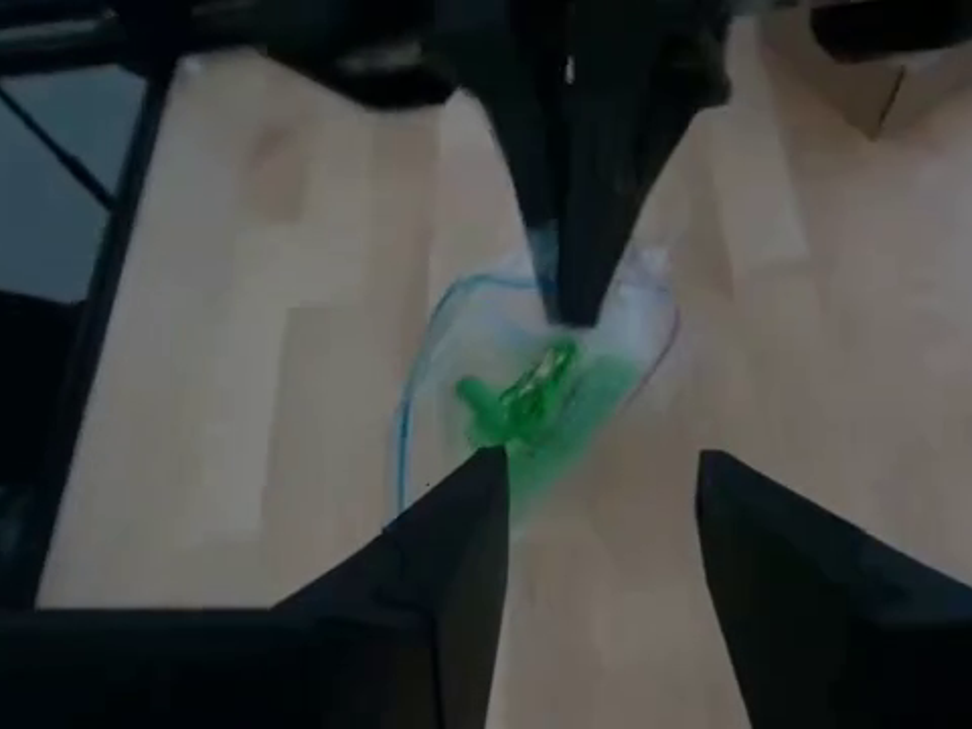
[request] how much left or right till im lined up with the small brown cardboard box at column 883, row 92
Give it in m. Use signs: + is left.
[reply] -0.183
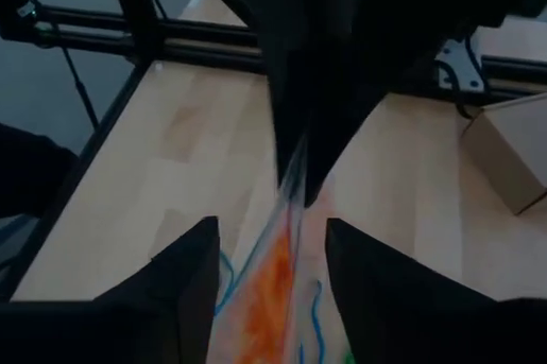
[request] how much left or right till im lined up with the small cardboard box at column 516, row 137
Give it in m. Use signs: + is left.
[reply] -0.266
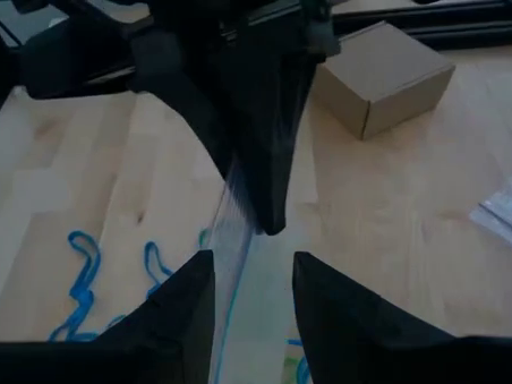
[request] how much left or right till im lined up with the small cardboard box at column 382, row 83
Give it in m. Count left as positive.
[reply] -0.155
